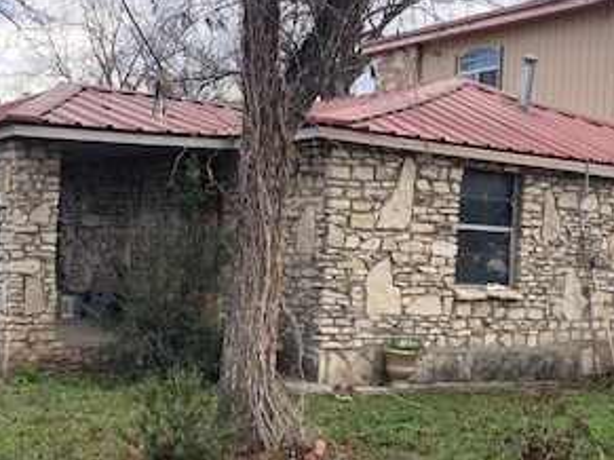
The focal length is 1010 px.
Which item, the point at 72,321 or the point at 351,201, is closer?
the point at 351,201

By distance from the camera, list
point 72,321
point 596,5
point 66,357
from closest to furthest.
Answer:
point 66,357 < point 72,321 < point 596,5

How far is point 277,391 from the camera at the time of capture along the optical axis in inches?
269

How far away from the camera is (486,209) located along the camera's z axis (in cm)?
1159

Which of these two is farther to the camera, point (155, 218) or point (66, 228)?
point (66, 228)

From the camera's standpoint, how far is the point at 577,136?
12.9 m

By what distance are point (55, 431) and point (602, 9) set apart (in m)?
12.2

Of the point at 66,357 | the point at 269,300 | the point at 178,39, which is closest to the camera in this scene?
the point at 269,300

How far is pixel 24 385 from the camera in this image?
1012 centimetres

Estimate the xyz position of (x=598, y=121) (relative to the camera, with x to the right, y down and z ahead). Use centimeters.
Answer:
(434, -163, 1480)

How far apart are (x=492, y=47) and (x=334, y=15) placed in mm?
12378

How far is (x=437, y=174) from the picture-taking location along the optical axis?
11041mm

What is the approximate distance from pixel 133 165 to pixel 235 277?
27.4 ft

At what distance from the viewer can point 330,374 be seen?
10452 millimetres

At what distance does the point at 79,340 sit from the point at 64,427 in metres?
3.73

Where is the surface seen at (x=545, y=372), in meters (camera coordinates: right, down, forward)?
(2.85, 1.70, 11.85)

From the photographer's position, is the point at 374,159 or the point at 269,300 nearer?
the point at 269,300

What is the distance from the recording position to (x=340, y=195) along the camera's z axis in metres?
10.5

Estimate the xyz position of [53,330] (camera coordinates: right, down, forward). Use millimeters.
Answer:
(-2697, 1083, 11234)

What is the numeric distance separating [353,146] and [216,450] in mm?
4707

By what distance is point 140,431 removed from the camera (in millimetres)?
6601

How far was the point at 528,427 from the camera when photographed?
768 cm

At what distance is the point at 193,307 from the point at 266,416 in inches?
166
